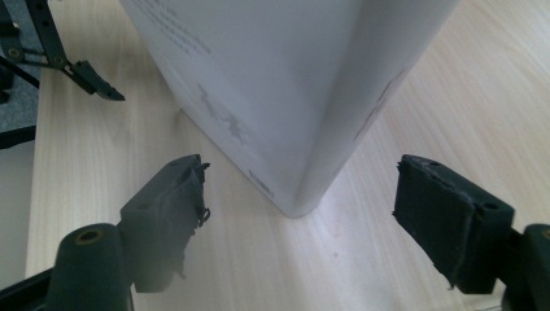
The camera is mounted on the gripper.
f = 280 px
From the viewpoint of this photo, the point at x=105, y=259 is 5.4 cm away.
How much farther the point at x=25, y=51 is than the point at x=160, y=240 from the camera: 11.9 cm.
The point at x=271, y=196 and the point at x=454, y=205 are 15.7 cm apart.
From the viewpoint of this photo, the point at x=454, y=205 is 7.1 cm away.
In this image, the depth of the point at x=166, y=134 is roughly 26.1 cm.
